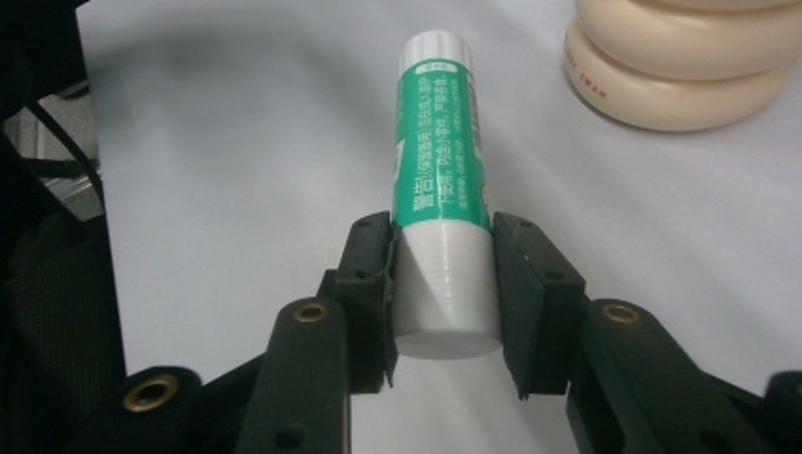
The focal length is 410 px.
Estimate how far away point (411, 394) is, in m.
0.170
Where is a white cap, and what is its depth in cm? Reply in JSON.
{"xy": [432, 44], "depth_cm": 11.0}
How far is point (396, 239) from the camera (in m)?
0.084
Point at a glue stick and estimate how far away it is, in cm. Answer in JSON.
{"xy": [447, 326], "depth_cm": 7.2}
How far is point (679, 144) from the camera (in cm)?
20.1
